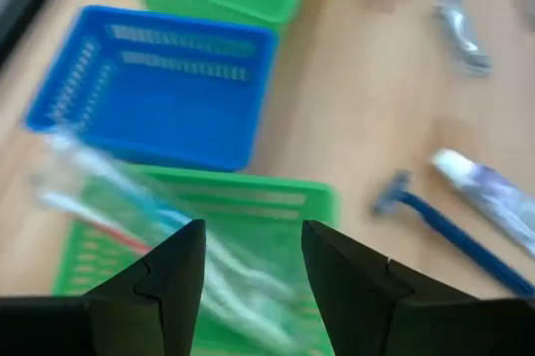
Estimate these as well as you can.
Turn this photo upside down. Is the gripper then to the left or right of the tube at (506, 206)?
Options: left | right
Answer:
right
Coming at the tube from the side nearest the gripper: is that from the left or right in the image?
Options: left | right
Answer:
left
